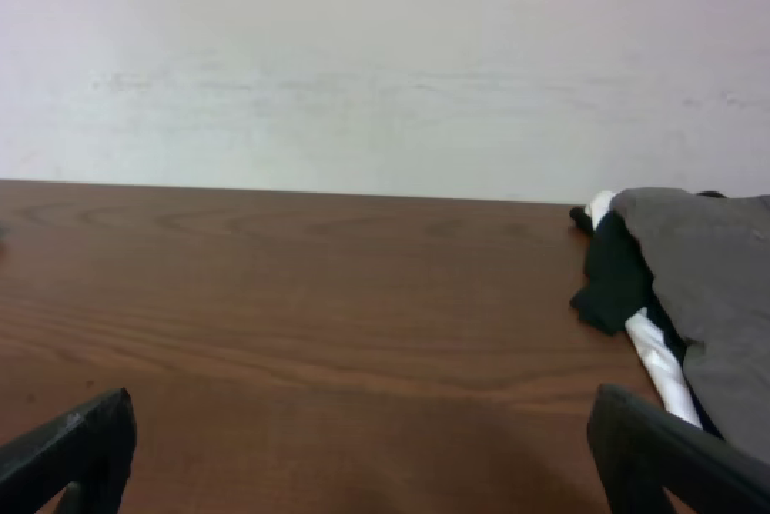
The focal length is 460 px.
the grey shorts seen at column 747, row 299 depth along approach from the fingertips ... 8.7in.
sideways alignment to the grey shorts seen at column 747, row 299 ... 11.2in to the right.
